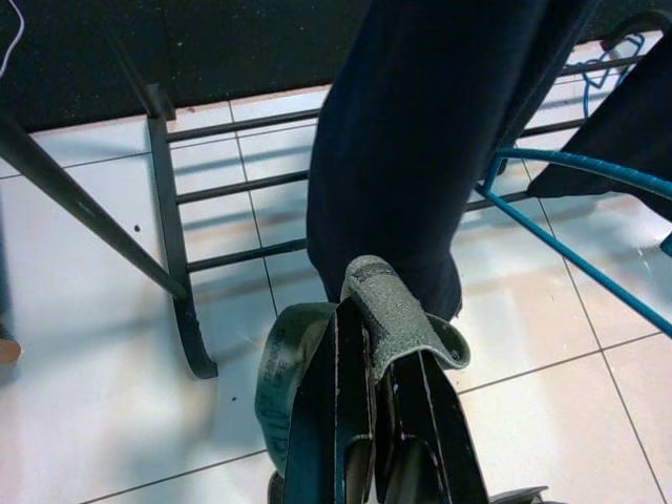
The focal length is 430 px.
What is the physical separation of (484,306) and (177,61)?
0.763 m

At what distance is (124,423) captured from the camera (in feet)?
2.067

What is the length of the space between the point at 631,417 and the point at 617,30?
31.80 inches

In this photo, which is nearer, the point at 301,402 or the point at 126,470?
the point at 301,402

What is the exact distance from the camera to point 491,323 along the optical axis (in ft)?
2.466

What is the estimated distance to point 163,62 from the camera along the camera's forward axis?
0.841 metres

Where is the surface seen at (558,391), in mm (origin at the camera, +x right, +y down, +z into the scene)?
(381, 247, 728)

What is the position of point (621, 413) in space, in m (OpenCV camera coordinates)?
(0.493, 0.287, 0.730)

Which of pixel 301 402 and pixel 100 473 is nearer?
pixel 301 402

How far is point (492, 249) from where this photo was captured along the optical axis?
800 millimetres

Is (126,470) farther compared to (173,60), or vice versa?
(173,60)

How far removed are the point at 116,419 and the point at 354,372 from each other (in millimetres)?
693

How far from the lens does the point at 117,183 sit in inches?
29.52

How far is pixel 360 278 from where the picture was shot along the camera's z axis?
9.2cm

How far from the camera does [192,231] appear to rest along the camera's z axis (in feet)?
2.416

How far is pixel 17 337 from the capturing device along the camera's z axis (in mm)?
653

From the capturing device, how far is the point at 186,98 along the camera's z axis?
0.819 meters

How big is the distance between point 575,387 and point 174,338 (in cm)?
68.9

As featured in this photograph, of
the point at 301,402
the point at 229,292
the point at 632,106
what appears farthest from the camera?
the point at 229,292

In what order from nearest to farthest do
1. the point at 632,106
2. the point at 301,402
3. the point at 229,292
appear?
the point at 301,402 < the point at 632,106 < the point at 229,292

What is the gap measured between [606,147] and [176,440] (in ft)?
2.386

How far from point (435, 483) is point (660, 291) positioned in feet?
3.200

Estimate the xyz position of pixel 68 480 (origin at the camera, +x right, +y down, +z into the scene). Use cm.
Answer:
(-38.7, 33.2, 60.0)
